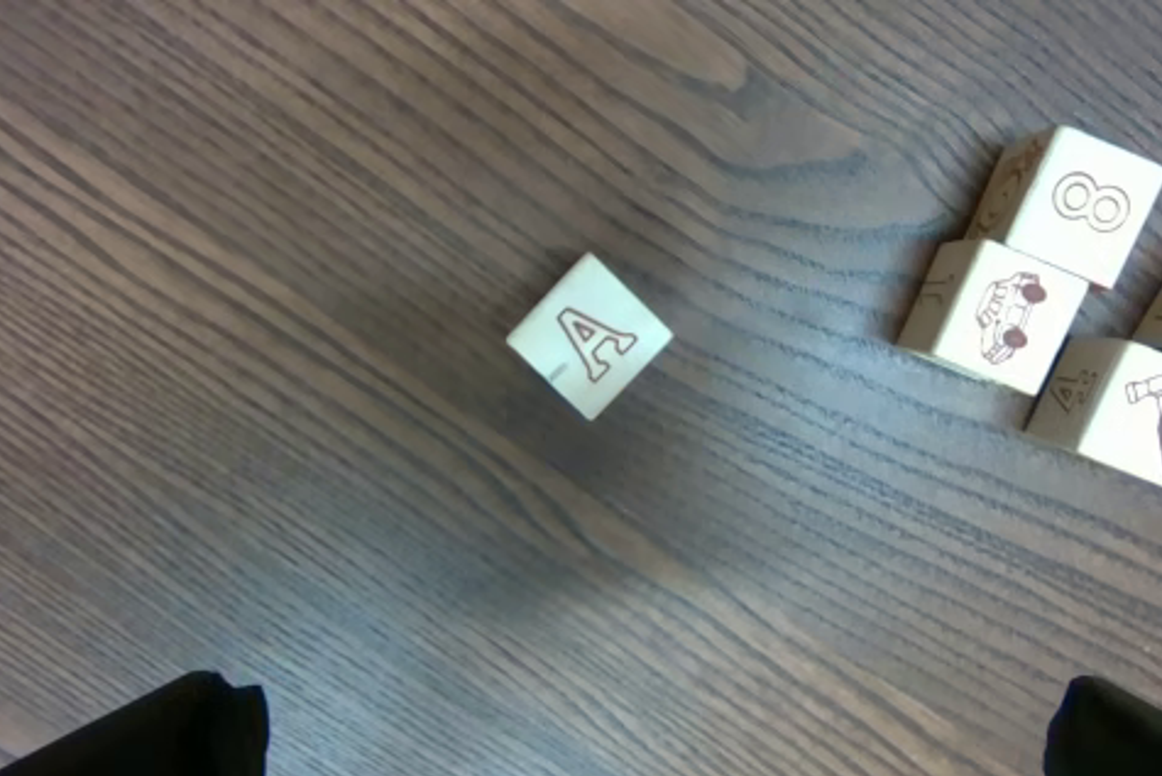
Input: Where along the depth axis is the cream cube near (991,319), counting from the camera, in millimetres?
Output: It's 193 millimetres away.
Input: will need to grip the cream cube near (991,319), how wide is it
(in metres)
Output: About 0.036 metres.
